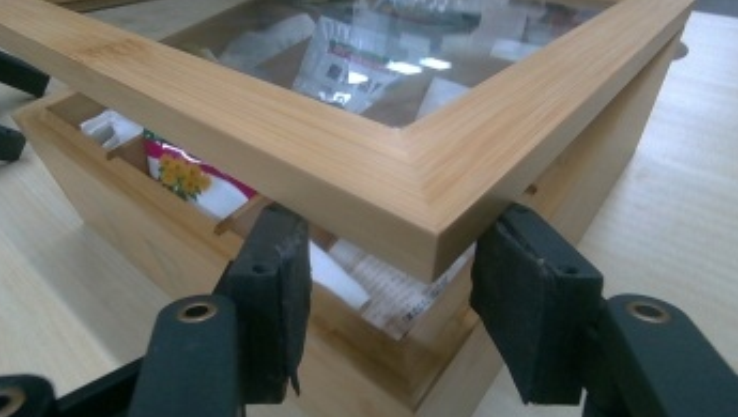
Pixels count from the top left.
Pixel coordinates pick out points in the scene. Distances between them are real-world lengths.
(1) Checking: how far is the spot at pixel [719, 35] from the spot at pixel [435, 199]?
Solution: 41.6 cm.
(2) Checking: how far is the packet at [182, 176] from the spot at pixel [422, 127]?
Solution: 12.5 cm.
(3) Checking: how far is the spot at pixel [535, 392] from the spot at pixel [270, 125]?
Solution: 6.8 cm.
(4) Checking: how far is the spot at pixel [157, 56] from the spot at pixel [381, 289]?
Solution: 10.3 cm.
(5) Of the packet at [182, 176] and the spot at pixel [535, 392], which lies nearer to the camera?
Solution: The spot at pixel [535, 392].
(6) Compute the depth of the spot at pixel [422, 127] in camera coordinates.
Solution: 9.3 cm.
